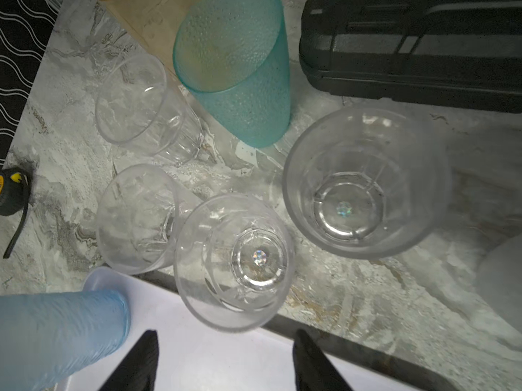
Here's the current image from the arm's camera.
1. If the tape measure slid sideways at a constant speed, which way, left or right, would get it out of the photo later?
right
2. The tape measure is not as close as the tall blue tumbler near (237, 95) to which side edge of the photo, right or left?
right
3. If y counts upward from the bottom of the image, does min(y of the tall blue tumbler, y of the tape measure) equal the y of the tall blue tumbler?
no
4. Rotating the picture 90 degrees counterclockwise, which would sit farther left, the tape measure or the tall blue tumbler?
the tall blue tumbler
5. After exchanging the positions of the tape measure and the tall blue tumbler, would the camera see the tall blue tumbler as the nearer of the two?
no
